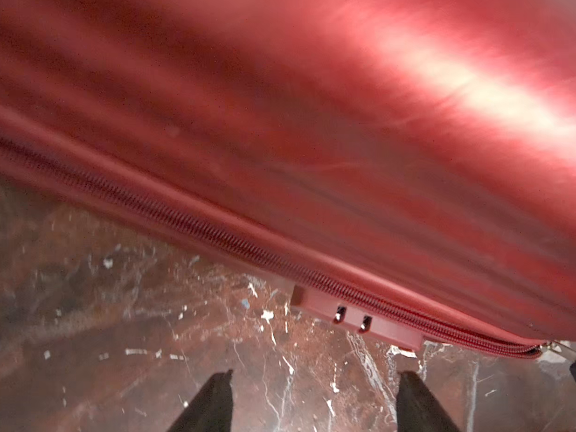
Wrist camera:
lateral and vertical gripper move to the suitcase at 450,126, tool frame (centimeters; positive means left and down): [-3.2, -7.1]
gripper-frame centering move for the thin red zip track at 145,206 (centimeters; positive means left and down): [7.5, -2.6]
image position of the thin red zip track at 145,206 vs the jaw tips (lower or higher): higher
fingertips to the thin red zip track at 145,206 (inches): 4.0
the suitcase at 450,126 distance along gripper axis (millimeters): 12
